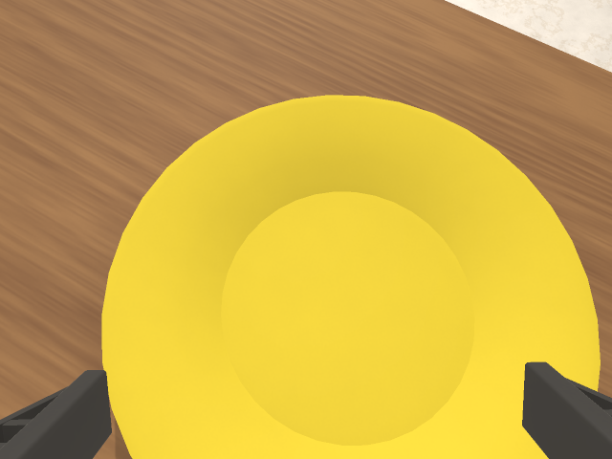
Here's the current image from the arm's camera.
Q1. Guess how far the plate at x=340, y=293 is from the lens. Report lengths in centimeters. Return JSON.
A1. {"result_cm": 15.8}

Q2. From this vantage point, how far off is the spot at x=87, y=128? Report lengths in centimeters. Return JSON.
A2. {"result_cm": 18.2}

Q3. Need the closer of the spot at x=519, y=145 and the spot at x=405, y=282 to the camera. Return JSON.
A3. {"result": "spot at x=405, y=282"}

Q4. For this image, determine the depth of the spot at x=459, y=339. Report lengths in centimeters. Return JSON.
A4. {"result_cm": 15.4}

